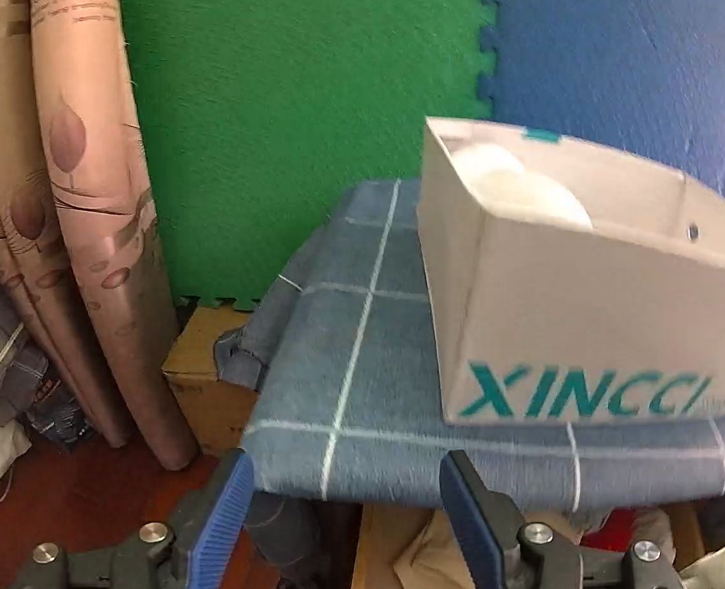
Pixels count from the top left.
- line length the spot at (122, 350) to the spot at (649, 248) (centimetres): 59.1
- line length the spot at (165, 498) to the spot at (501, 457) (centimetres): 69.9
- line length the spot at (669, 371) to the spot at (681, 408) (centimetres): 5.0
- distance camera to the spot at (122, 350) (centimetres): 48.6
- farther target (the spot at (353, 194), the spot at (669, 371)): spot at (353, 194)
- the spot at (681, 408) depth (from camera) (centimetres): 18.2
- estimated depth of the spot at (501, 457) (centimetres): 17.5
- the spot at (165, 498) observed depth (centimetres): 61.2
